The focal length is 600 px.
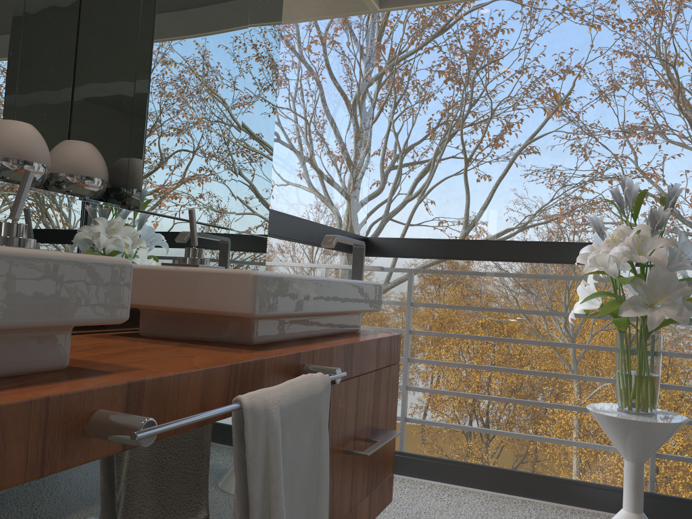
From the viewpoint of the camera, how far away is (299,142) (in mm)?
16178

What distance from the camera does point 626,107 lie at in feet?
14.1

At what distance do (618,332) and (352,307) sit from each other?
1.01m

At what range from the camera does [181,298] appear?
1.15 metres

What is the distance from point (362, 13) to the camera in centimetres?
752

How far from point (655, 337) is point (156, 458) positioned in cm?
167

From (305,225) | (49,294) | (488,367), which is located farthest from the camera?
(488,367)

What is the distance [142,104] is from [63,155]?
0.72ft

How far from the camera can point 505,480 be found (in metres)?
2.55

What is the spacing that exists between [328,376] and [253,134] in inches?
39.3

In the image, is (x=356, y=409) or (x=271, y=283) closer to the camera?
(x=271, y=283)

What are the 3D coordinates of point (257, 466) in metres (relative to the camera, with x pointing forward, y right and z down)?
(0.82, -0.12, 0.29)

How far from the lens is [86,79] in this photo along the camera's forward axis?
1456 mm

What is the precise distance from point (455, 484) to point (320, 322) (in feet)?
4.97

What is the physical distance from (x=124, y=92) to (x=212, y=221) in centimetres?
40

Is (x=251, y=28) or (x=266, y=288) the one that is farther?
(x=251, y=28)

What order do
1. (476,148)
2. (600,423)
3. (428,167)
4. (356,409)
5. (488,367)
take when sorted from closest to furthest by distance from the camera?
(356,409)
(600,423)
(488,367)
(476,148)
(428,167)

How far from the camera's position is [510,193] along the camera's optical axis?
15.6ft

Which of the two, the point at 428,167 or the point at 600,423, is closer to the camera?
the point at 600,423

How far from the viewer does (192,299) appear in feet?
3.75

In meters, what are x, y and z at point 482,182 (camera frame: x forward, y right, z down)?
(4.90, 1.12, -0.58)

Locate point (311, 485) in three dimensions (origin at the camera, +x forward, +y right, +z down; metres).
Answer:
(0.99, -0.06, 0.38)

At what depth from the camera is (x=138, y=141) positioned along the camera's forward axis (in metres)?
1.38
